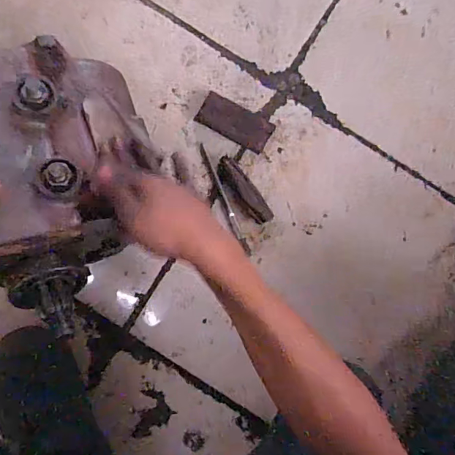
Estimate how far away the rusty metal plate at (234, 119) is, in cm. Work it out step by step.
Edge pixels: (202, 102), (268, 139)
Real span ≈ 10.2 cm
Apparent span = √((268 - 202)² + (139 - 102)²) = 76 px
Focal length ≈ 430 px
Distance from the camera = focal length · real span / apparent span = 430 · 10.2 / 76 = 57.7 cm
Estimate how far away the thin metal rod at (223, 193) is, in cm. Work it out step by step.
Edge pixels: (199, 143), (246, 253)
Real span ≈ 16.5 cm
Apparent span = √((246 - 199)² + (253 - 143)²) = 120 px
Distance from the camera = focal length · real span / apparent span = 430 · 16.5 / 120 = 59.1 cm
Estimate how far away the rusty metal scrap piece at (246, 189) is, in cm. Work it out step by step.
Edge pixels: (220, 158), (267, 222)
Real span ≈ 10.8 cm
Apparent span = √((267 - 220)² + (222 - 158)²) = 79 px
Distance from the camera = focal length · real span / apparent span = 430 · 10.8 / 79 = 58.8 cm
